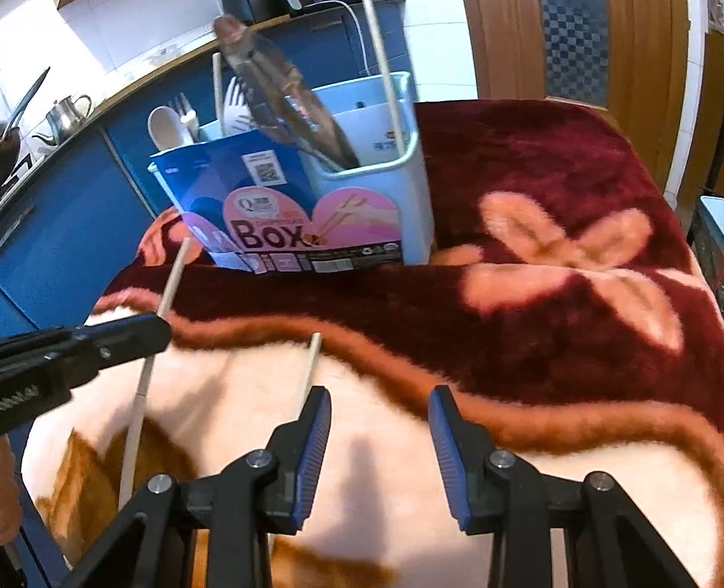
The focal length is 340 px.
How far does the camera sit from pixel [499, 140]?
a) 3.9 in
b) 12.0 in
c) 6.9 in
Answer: b
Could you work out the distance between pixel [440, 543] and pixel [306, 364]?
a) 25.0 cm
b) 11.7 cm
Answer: b
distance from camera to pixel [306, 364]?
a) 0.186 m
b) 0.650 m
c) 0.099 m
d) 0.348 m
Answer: a
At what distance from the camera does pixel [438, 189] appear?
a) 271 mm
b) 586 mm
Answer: a
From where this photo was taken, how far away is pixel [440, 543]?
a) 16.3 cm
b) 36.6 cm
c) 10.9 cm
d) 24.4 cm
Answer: c
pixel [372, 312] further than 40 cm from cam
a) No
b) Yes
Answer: a
